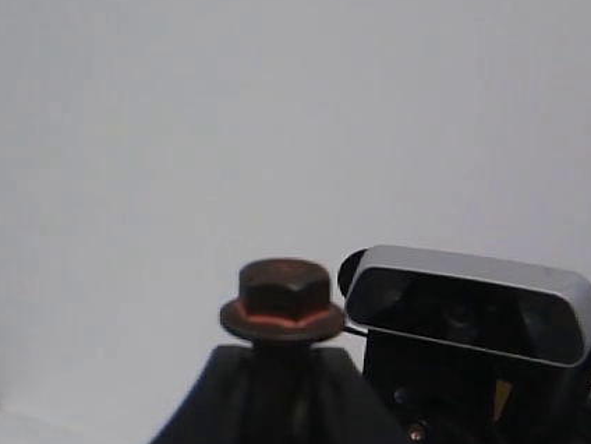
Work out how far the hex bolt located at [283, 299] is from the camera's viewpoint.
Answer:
Roughly 10.1 cm.
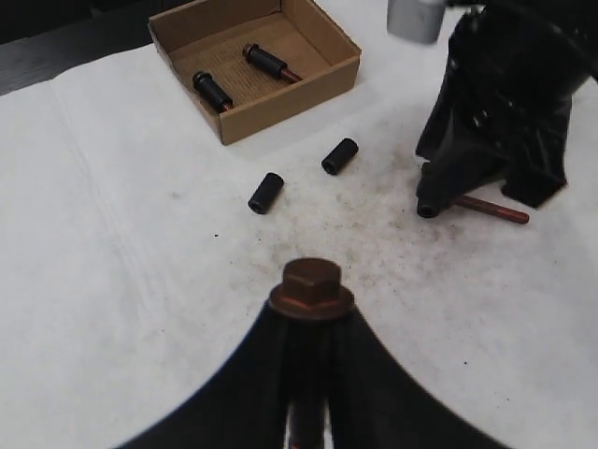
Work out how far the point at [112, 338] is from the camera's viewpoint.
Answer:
Roughly 33.3 cm.
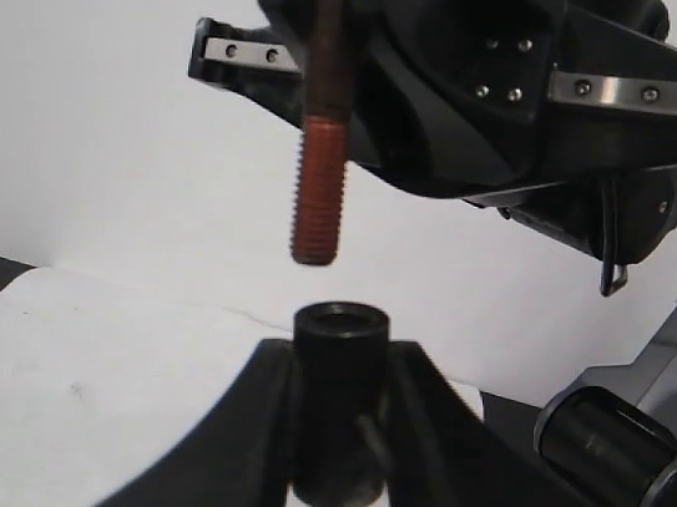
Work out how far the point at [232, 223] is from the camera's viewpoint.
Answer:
Roughly 71.7 cm.
